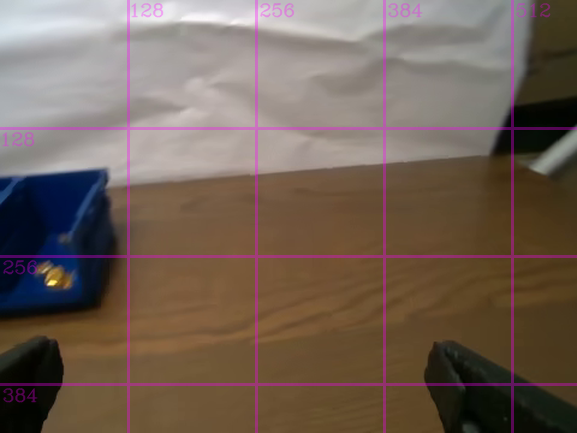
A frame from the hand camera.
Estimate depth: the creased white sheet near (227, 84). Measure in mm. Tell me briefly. The camera is 552 mm from the creased white sheet near (227, 84).
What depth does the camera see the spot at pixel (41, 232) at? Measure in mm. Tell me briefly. Around 440 mm.
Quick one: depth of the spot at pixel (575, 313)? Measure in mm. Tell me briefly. 371 mm or so.
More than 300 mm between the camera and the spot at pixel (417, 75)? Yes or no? Yes.
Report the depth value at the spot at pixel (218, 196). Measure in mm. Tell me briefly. About 566 mm.
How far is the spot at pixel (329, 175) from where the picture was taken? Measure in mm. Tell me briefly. Its depth is about 638 mm.
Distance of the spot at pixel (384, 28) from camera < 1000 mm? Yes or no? Yes.
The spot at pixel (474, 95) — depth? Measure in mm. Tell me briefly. 648 mm or so.
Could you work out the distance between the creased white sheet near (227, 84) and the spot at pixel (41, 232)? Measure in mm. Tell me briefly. I get 313 mm.
